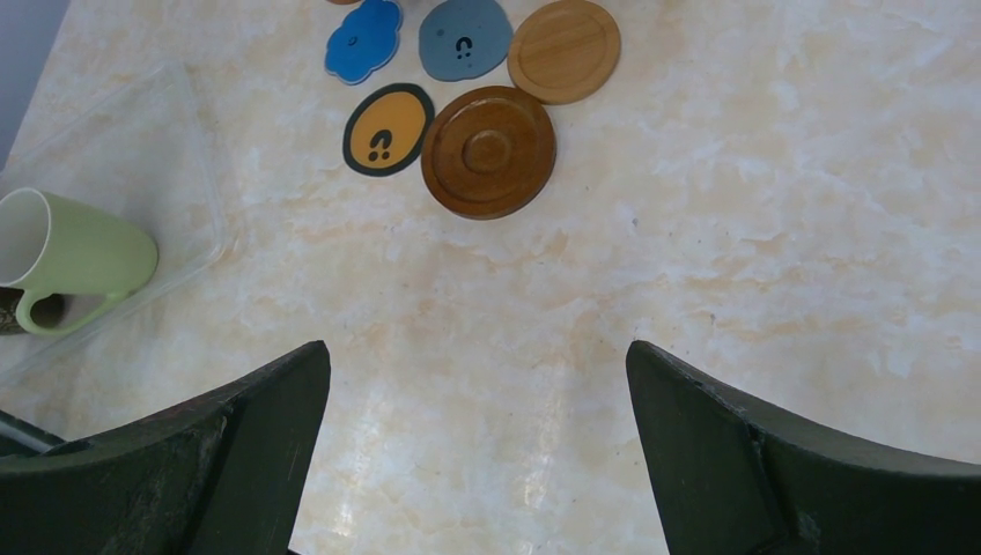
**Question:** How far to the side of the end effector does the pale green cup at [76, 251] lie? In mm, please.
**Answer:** 336 left

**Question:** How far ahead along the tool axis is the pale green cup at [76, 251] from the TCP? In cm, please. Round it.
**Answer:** 20

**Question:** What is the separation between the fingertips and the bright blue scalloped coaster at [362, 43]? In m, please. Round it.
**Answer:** 0.41

